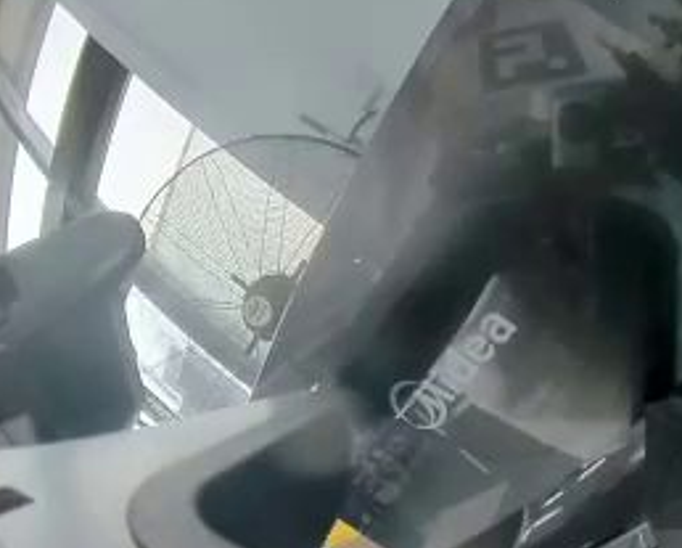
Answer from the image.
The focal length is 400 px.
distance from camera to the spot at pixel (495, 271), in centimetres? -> 7.6
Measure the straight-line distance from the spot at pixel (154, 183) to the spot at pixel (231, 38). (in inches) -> 38.3
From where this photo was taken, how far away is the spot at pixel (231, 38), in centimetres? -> 110.8
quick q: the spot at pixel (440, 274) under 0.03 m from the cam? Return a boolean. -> false
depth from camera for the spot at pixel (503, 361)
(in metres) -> 0.083
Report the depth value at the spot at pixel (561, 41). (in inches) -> 2.1
